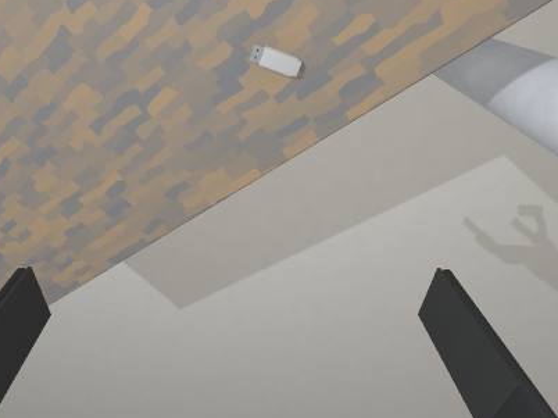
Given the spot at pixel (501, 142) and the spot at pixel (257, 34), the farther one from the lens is the spot at pixel (501, 142).
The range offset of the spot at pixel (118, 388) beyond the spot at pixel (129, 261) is 0.72 m.
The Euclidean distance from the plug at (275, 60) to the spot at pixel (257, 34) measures 0.03 m.
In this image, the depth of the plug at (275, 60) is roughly 0.29 m.
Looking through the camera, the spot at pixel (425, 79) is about 1.20 m away.
